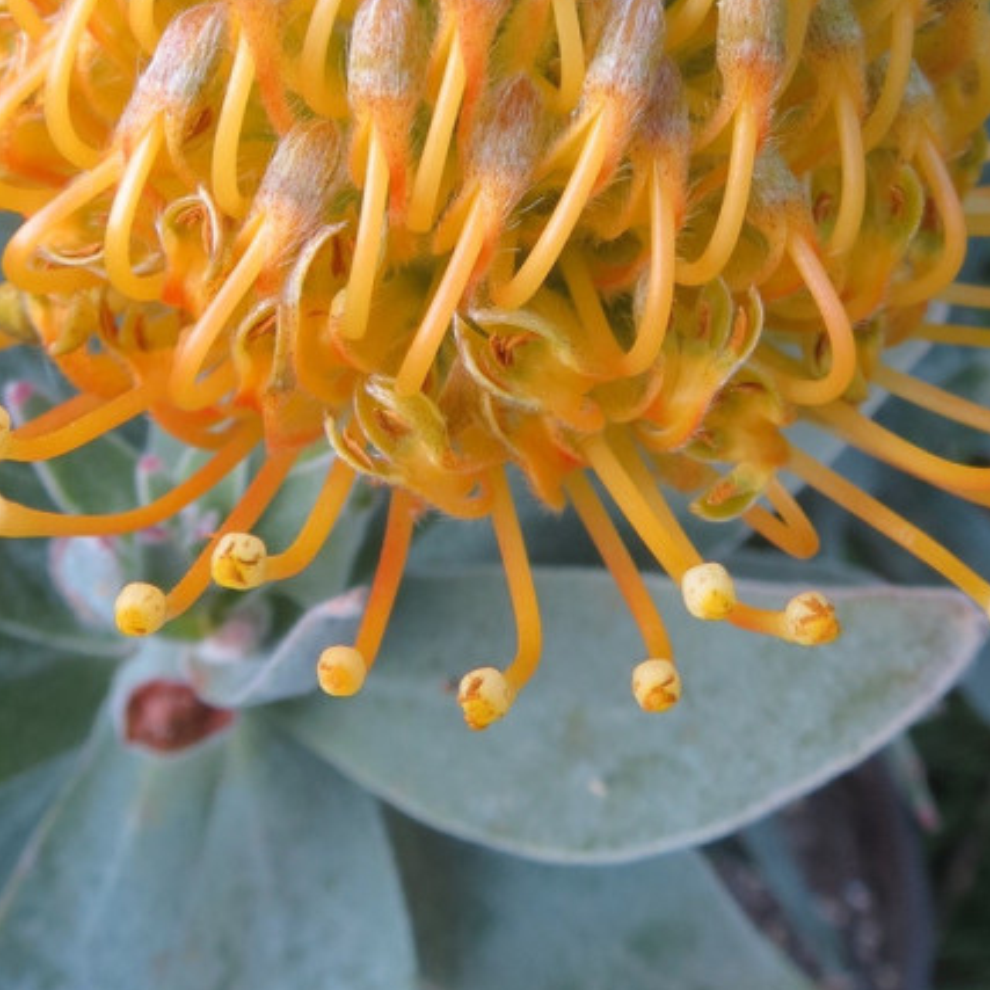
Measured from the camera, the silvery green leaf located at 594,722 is 19.1 centimetres away.
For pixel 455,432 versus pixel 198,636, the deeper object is pixel 198,636.
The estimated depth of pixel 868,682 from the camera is 17.7 centimetres.
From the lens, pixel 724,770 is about 18.1 centimetres away.
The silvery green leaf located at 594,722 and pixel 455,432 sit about 2.7 centimetres from each other.
